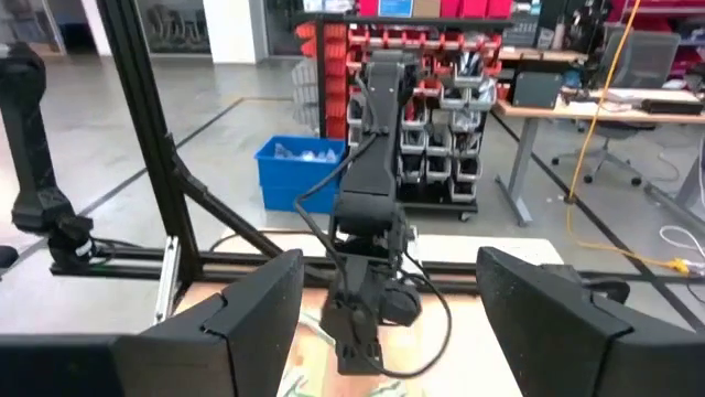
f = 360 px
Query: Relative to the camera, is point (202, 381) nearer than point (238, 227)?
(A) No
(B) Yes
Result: B
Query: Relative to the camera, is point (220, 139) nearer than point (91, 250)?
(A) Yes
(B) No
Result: B
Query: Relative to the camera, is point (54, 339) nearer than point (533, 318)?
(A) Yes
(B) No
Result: A
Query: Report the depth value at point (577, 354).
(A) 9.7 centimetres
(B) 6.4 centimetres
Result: B
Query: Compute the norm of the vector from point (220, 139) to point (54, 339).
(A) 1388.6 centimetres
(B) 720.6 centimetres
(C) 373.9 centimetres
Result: C
